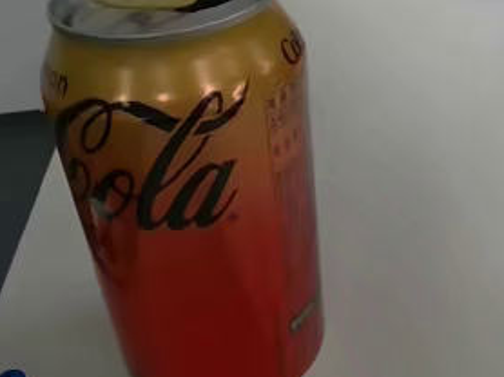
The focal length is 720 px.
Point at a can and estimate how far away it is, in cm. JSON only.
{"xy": [182, 125], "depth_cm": 15.1}
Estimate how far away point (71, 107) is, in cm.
15.6
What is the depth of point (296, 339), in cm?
20.5
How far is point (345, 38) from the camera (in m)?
0.425
